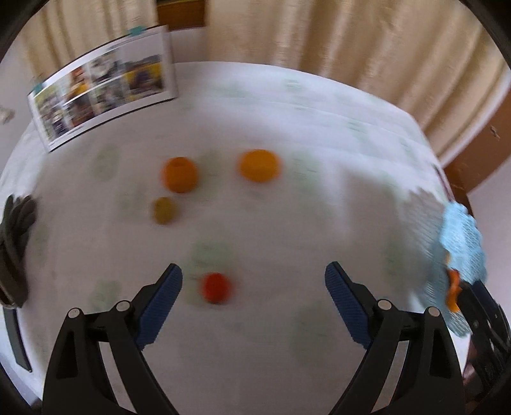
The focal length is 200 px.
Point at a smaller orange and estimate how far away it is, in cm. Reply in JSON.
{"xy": [179, 173], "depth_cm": 18.5}
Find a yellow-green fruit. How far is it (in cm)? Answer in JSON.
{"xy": [163, 206], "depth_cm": 17.7}
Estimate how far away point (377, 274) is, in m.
0.187
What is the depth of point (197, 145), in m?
0.237
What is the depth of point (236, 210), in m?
0.205
